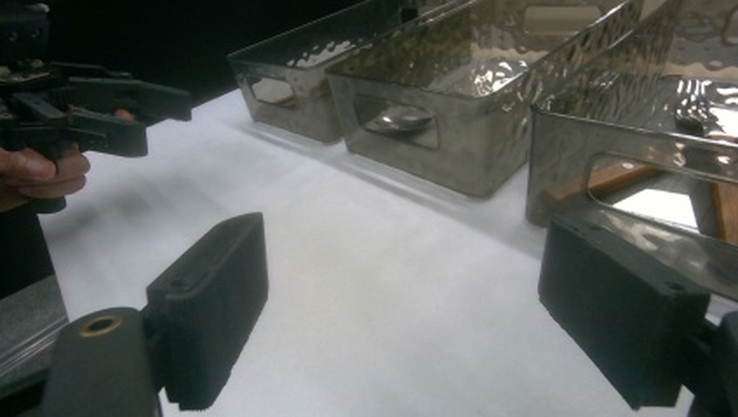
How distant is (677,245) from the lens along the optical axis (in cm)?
17.6

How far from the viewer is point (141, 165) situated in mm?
407

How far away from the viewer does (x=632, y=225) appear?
186 mm

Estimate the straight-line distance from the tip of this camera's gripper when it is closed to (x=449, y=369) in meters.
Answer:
0.095

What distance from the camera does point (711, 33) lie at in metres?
0.321

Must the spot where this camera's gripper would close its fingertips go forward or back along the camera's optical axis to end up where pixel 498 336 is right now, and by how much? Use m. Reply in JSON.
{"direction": "forward", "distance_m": 0.070}

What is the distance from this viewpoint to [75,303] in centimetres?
25.3

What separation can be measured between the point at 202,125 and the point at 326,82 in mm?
217

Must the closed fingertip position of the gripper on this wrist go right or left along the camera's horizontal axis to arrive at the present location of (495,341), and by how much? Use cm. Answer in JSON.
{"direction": "right", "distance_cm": 5.2}

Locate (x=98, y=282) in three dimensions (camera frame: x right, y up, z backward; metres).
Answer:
(-0.191, -0.052, -0.266)

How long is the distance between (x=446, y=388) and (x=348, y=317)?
0.063 metres

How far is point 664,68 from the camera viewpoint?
347 mm

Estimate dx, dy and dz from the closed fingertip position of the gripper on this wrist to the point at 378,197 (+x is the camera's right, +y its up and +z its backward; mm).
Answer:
(-1, 15, -176)

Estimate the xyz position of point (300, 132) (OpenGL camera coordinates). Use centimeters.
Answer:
(-7.1, 7.9, -39.3)

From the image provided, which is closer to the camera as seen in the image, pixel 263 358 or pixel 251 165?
pixel 263 358

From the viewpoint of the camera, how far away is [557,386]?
15.9 cm

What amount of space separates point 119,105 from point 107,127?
7.5 centimetres

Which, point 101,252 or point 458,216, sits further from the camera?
point 101,252

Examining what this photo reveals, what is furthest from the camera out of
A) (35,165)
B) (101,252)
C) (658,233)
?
(101,252)

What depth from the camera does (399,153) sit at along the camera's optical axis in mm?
295

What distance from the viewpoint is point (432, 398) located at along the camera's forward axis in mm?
164

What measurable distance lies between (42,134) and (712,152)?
1.114 ft

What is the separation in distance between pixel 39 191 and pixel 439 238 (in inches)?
11.78

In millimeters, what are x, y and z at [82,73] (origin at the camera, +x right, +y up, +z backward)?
(-223, 105, -293)

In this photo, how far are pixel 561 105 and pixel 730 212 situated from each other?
0.355 feet

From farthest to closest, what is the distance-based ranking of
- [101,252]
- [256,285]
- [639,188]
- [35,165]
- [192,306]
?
[101,252], [35,165], [639,188], [256,285], [192,306]

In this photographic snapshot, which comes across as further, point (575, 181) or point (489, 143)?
point (489, 143)
